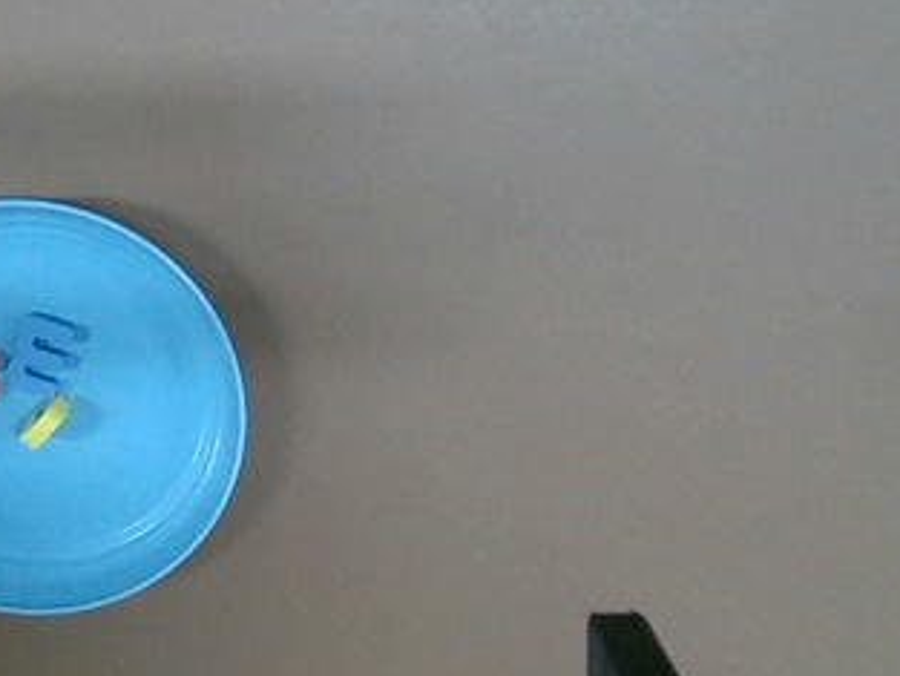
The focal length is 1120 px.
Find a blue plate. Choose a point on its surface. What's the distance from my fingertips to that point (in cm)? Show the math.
Where the fingertips would meet: pixel (263, 631), depth ≈ 16.4 cm
Blue plate: pixel (27, 401), depth ≈ 51.7 cm
Ahead = object depth - fingertip depth = 51.7 - 16.4 = 35.3 cm
Right of the fingertips ≈ -13.3 cm
Down from the fingertips ≈ 2.2 cm
Distance = sqrt(ahead^2 + right^2 + down^2) = sqrt(35.3^2 + (-13.3)^2 + 2.2^2) = 37.8 cm
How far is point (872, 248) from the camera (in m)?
0.51
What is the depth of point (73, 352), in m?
0.51
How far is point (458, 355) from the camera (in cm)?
51.8
